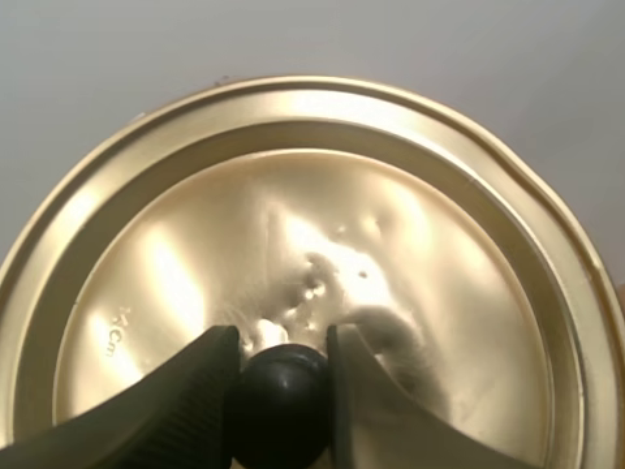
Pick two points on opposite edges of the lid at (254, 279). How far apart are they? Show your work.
Physical span ≈ 16.0 cm
Endpoints: (12, 250), (624, 324)
Apparent span = sqrt((624 - 12)^2 + (324 - 250)^2) = 616 px
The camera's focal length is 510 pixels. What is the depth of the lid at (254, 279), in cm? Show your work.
Distance = focal length * physical span / apparent span = 510 * 16.0 / 616 = 13.2 cm
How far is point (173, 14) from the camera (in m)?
0.324
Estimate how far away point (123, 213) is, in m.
0.146
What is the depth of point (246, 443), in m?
0.112
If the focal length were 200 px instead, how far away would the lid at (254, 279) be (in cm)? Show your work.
Distance = focal length * physical span / apparent span = 200 * 16.0 / 616 = 5.2 cm
